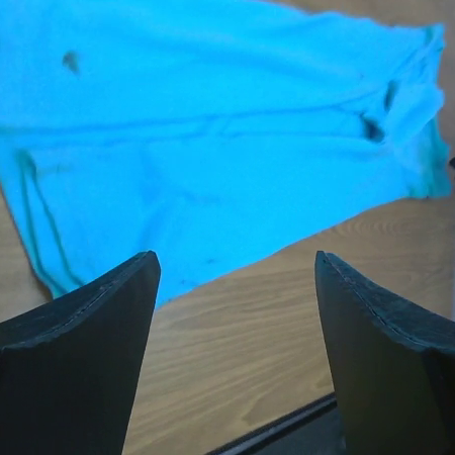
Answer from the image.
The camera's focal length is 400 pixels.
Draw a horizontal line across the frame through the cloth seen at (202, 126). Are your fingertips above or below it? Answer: The fingertips appear below the cloth seen at (202, 126) in the frame.
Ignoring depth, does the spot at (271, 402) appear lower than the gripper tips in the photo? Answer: Yes.
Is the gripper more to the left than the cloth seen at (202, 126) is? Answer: No
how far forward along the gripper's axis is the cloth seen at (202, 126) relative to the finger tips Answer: About 154 millimeters, forward only.
